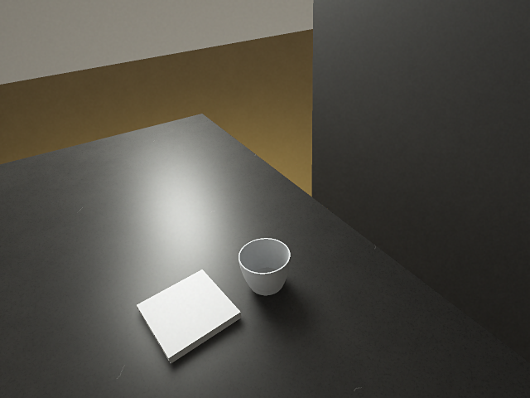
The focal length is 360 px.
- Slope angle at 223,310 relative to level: 0 deg
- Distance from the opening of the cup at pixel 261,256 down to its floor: 4.0 cm
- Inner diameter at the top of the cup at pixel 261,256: 5.6 cm
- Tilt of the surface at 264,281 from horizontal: 83 deg
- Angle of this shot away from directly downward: 56 deg
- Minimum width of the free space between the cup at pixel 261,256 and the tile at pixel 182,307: 2.7 cm
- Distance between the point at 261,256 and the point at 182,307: 10.9 cm
